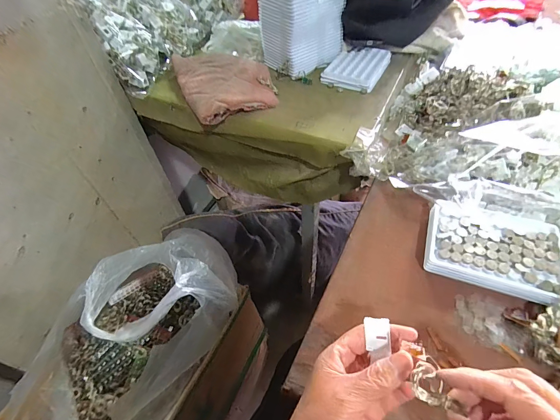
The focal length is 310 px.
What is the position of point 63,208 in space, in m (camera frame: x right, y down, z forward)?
(-0.361, -0.002, 0.522)

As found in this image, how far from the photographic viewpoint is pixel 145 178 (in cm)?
66.1

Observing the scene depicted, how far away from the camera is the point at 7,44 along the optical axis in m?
0.404

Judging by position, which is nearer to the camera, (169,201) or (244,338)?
(244,338)

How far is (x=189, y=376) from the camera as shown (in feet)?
1.757

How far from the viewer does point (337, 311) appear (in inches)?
13.19

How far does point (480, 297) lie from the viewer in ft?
1.103

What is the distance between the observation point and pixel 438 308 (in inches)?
13.06

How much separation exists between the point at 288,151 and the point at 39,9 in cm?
39.2

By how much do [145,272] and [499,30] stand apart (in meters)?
0.932

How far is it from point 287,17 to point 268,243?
1.742ft

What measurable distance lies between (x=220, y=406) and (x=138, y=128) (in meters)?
0.559

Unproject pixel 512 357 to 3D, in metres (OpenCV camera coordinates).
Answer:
(0.222, 0.141, 0.298)

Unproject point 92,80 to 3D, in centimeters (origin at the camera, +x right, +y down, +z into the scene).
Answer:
(-30.7, -21.3, 51.4)

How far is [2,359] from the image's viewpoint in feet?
1.637

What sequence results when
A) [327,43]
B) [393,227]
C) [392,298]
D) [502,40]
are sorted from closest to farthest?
1. [392,298]
2. [393,227]
3. [327,43]
4. [502,40]

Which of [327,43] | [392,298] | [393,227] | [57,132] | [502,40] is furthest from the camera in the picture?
[502,40]

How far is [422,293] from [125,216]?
1.851 ft

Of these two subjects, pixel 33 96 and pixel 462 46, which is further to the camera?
pixel 462 46

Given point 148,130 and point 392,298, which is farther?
point 148,130

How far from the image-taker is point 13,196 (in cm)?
44.3

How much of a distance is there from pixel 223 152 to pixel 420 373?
486mm

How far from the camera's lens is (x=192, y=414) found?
519 millimetres
